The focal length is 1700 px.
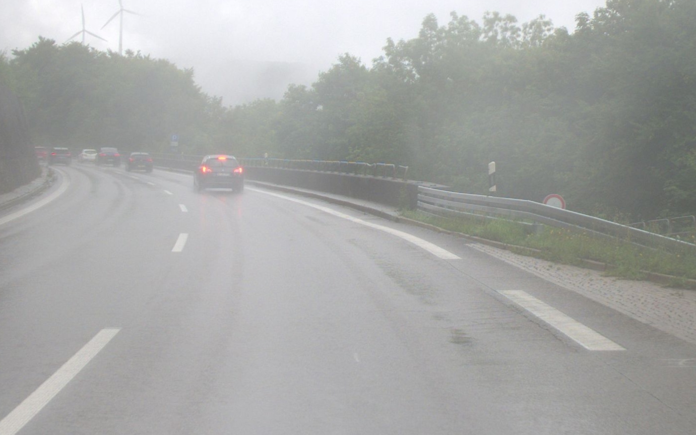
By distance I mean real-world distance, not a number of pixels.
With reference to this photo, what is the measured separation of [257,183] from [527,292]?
156 ft

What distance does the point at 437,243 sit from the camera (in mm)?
28978

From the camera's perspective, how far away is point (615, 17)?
228ft

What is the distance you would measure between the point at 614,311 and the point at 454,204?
22.4m

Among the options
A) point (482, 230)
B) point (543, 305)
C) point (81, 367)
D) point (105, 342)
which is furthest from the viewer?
point (482, 230)

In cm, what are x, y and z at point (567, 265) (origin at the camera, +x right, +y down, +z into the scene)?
(300, 65, 2318)

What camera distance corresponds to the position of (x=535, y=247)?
87.2ft

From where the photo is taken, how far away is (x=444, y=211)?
36.5 m

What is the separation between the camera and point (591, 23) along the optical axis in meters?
69.7

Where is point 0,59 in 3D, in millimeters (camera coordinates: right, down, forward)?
(-11557, -5230, 56680)

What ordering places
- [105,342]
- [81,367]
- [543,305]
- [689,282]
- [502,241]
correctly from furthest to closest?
[502,241]
[689,282]
[543,305]
[105,342]
[81,367]

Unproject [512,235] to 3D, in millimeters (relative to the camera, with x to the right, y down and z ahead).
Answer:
(2763, 308, 28542)

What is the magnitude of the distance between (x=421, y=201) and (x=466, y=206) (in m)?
4.87

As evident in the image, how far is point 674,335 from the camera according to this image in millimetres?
16166

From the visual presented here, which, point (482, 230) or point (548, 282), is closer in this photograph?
point (548, 282)

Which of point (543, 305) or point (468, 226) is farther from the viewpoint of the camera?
point (468, 226)

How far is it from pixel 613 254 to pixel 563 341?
30.2 feet

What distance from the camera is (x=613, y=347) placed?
1369 centimetres

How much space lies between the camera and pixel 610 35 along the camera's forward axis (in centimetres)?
6944

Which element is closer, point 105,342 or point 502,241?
point 105,342

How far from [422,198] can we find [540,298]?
79.6 feet

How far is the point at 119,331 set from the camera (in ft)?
48.0

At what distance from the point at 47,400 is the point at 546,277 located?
38.5 feet
